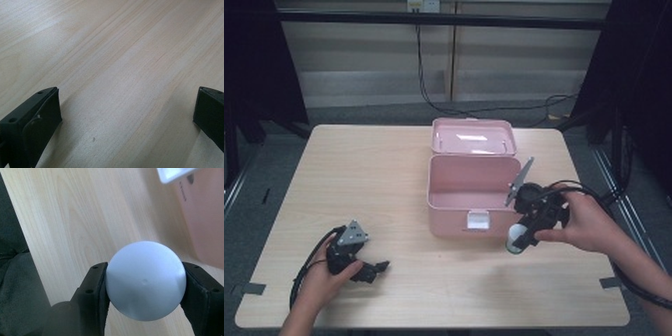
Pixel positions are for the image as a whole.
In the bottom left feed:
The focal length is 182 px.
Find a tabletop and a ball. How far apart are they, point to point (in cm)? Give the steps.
Tabletop: at (76, 216), depth ≈ 22.7 cm
Ball: at (145, 286), depth ≈ 7.8 cm
Difference across the image ≈ 10.1 cm
Depth difference = 22.7 - 7.8 = 14.9 cm
Distance = √(difference across the image² + depth difference²) = √(10.1² + 14.9²) = 18.0 cm
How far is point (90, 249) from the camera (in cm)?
23.0
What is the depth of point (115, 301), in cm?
8.2
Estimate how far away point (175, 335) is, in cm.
23.2
